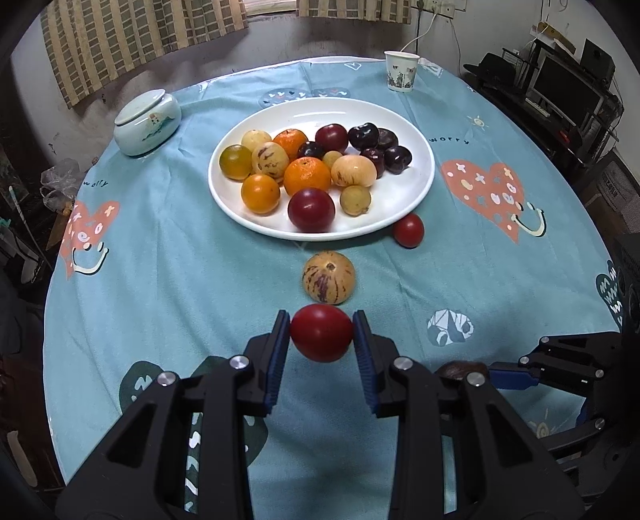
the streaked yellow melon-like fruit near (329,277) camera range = 7 in.
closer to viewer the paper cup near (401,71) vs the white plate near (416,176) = The white plate.
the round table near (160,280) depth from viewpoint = 8 in.
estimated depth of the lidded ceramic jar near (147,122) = 11 in.
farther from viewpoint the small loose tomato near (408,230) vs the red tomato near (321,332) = The small loose tomato.
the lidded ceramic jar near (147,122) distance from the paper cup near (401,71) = 18 in.
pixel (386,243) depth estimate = 9 in.
